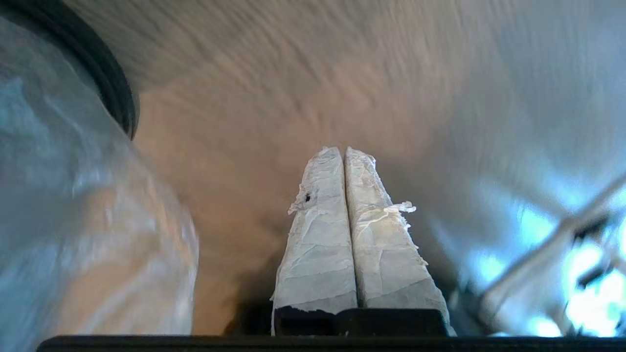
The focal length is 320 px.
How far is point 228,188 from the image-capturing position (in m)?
0.440

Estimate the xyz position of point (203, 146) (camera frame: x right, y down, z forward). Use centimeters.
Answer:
(-13.9, -3.7, 39.3)

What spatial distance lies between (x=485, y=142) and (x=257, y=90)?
16.76 inches

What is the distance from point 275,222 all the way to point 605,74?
2.130 ft

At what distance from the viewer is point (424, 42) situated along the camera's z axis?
0.410 metres

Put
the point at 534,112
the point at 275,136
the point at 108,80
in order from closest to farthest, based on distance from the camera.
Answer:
the point at 108,80 < the point at 275,136 < the point at 534,112

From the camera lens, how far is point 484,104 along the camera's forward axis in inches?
20.23

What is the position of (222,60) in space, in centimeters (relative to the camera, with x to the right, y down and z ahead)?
(-10.2, -12.7, 34.6)

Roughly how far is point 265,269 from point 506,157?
1.662 feet

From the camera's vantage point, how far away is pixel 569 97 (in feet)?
1.887

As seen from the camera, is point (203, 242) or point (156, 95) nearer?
point (156, 95)

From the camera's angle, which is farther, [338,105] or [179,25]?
[338,105]

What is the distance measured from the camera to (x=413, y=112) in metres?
0.473

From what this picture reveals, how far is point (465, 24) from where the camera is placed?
0.414 metres

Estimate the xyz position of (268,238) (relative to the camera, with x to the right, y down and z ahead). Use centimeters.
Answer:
(-7.6, 10.2, 52.1)

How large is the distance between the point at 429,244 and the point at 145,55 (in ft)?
2.084

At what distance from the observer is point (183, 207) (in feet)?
1.423

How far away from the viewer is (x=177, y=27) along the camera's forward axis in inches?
12.39

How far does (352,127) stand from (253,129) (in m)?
0.141

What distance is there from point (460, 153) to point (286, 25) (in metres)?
0.385

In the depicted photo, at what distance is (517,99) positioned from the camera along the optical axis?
20.94 inches

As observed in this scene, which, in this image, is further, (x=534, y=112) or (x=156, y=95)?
(x=534, y=112)

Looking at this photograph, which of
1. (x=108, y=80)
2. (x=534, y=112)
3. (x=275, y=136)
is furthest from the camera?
(x=534, y=112)
